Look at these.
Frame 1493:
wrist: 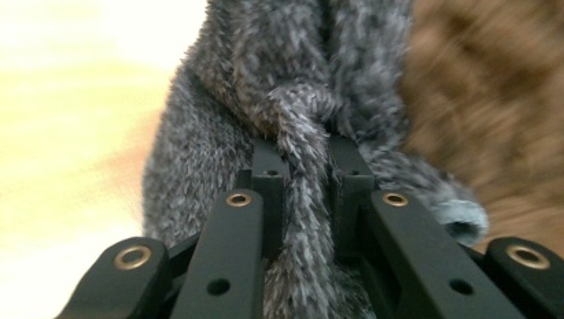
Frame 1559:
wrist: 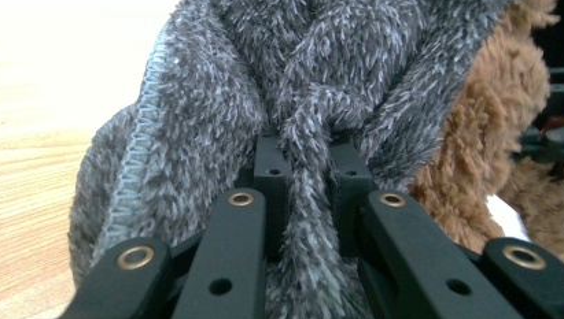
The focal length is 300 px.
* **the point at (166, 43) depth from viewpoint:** 110 mm
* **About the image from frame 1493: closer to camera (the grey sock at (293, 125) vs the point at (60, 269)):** the grey sock at (293, 125)
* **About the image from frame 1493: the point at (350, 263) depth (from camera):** 85 mm
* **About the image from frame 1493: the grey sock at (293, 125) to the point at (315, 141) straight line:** 9 mm
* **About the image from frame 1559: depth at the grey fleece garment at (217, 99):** 106 mm
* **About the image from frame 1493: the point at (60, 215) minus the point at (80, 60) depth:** -41 mm
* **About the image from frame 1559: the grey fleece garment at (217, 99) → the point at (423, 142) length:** 74 mm
